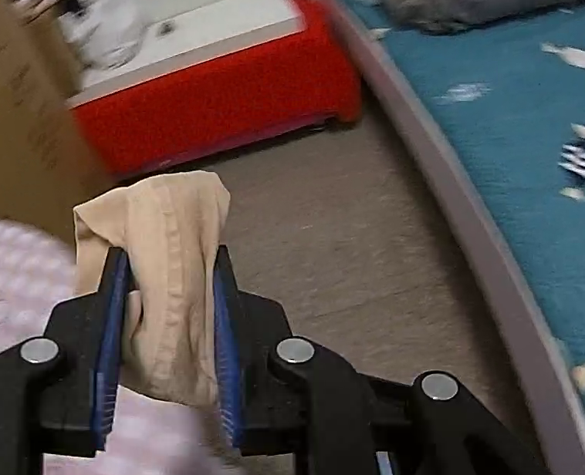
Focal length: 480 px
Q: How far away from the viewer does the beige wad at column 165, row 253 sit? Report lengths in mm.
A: 109 millimeters
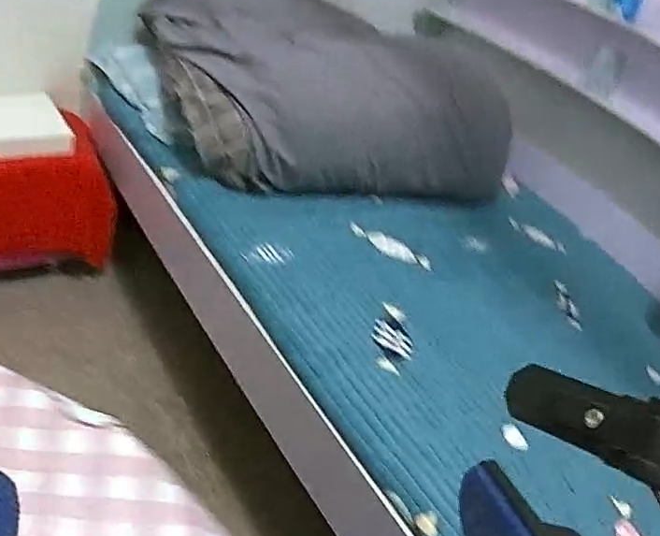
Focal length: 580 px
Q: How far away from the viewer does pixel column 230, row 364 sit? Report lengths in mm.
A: 947 millimeters
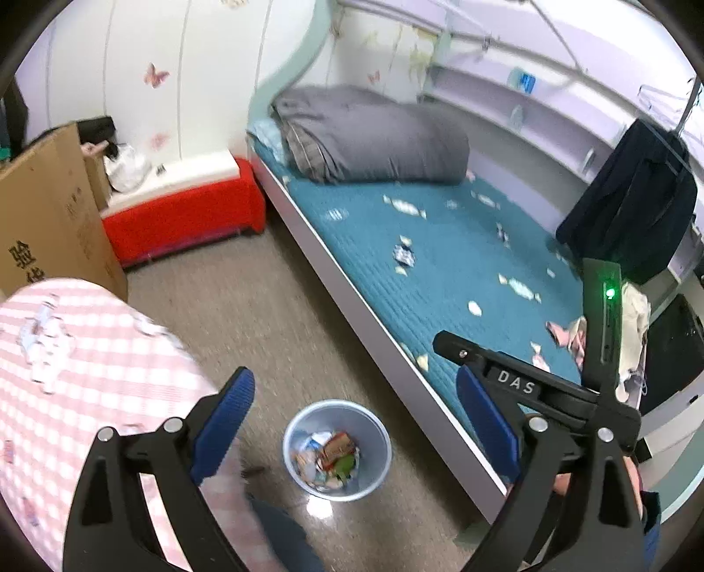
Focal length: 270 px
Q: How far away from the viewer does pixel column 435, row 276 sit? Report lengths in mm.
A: 722 millimeters
